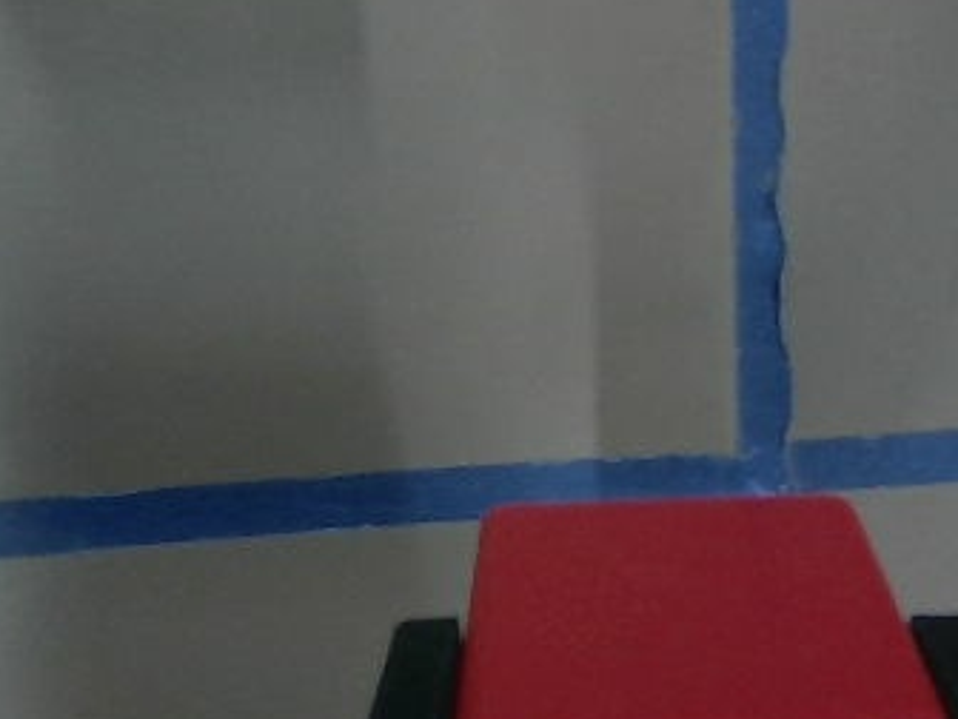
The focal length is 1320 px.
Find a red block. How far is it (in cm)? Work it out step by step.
Location: (699, 711)
Endpoints: (460, 697), (933, 697)
Size in the image = 933 - 460 = 473 px
True size ≈ 4.8 cm
Distance from the camera = focal length · true size / size in the image = 1320 · 4.8 / 473 = 13.4 cm
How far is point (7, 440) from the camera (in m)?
0.223
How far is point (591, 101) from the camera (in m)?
0.224
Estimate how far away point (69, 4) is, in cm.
21.5
